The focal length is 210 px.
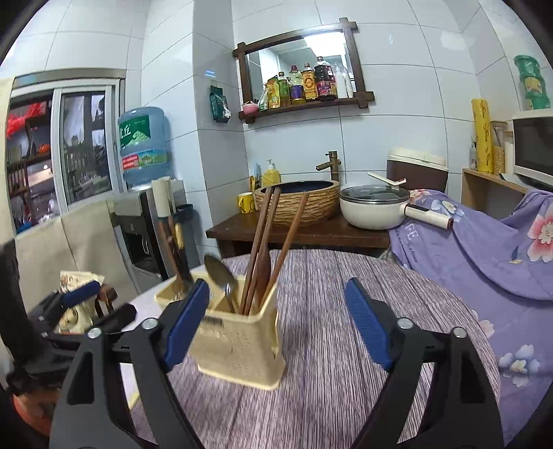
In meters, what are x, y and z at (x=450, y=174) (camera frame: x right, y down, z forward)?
(0.927, -0.257, 0.828)

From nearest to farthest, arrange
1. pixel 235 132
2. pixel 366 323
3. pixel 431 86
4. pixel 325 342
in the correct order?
pixel 366 323
pixel 325 342
pixel 431 86
pixel 235 132

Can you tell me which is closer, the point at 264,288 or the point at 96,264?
the point at 264,288

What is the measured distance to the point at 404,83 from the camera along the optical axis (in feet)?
2.539

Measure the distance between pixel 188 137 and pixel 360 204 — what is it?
0.834 metres

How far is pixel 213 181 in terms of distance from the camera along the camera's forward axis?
3.348ft

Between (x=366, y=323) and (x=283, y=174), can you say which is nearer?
(x=366, y=323)

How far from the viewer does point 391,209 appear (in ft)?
2.070

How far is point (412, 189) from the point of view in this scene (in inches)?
29.11

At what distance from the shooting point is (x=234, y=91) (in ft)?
3.634

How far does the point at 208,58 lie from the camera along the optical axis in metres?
0.862

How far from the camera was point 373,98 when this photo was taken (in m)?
0.853

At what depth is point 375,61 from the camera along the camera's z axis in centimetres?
79.1

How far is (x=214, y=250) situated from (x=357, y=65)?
1242 millimetres

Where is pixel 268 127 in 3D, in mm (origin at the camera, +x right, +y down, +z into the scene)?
(-49, -559, 1166)

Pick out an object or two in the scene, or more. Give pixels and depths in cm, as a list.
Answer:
- caddy (238, 345): 20.0 cm

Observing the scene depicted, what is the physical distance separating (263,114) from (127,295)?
1.327m

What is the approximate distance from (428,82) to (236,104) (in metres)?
1.124
